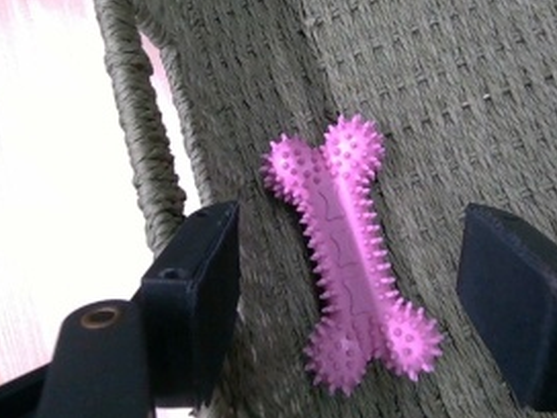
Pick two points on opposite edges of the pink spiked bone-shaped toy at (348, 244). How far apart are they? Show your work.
Physical span ≈ 9.4 cm
Edges: (325, 142), (375, 358)
Span in pixels = sqrt((375 - 325)^2 + (358 - 142)^2) = 222 px
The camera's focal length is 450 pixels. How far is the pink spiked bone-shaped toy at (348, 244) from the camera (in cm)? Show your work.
Depth = focal length * physical span / span in pixels = 450 * 9.4 / 222 = 19.1 cm
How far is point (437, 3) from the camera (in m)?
0.232
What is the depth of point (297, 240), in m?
0.220
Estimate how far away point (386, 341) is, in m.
0.182
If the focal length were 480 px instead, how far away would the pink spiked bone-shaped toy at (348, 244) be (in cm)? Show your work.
Depth = focal length * physical span / span in pixels = 480 * 9.4 / 222 = 20.3 cm
